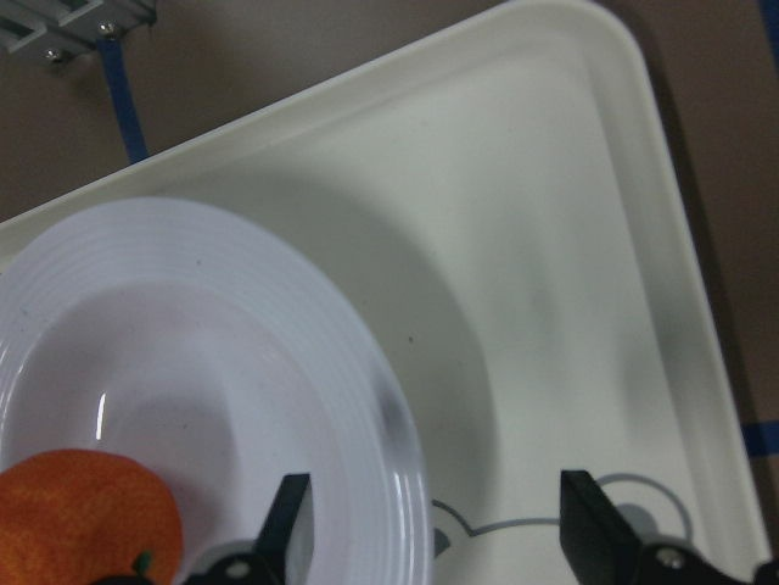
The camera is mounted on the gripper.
(1) What's the forward offset of the plate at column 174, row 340 from the fingertips along the tool axis?
[A] 2.4 cm [B] 4.3 cm [C] 13.9 cm [D] 7.8 cm
Solution: D
(2) lateral/vertical alignment correction for the orange
[A] 11.7 cm right, then 2.0 cm down [B] 11.7 cm left, then 2.0 cm down
Solution: B
(3) Estimate the sideways and vertical offset of the plate from the gripper's line of sight.
[A] 10.2 cm left, then 2.9 cm down [B] 10.2 cm right, then 2.9 cm down [C] 10.2 cm right, then 2.9 cm up [D] 10.2 cm left, then 2.9 cm up
Solution: D
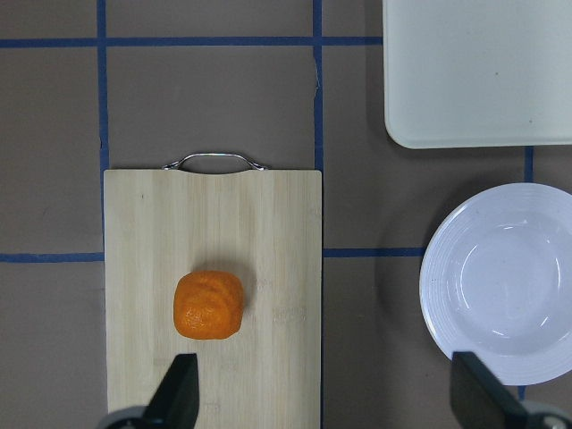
(4) What's the forward offset of the orange from the fingertips along the tool axis?
[A] 23.8 cm [B] 13.9 cm
Solution: A
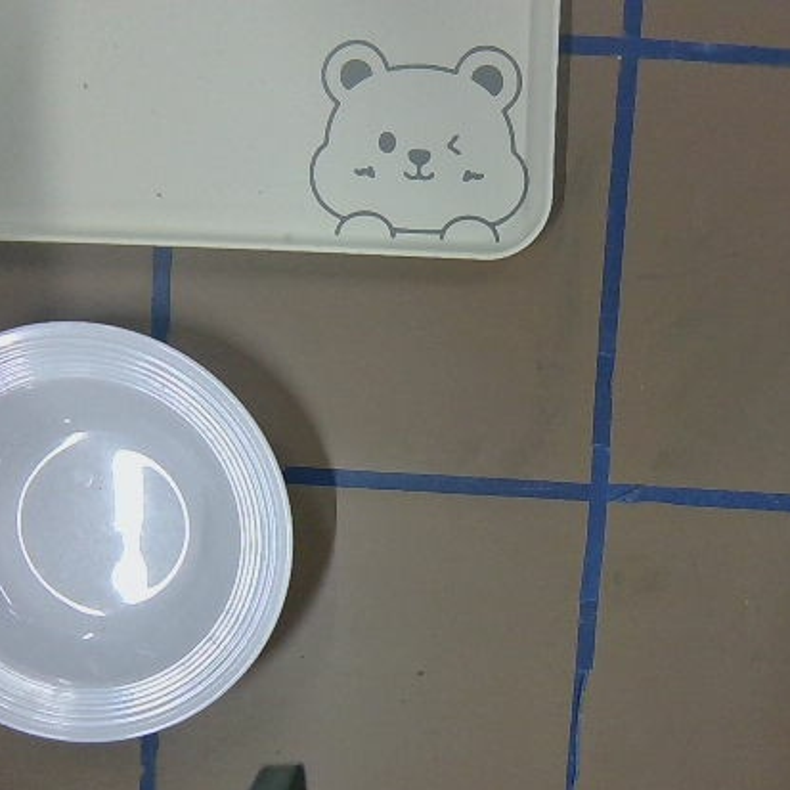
(5) What's the forward offset of the plate at column 92, row 507 from the fingertips along the tool axis?
[A] 61.1 cm [B] 32.8 cm
Solution: B
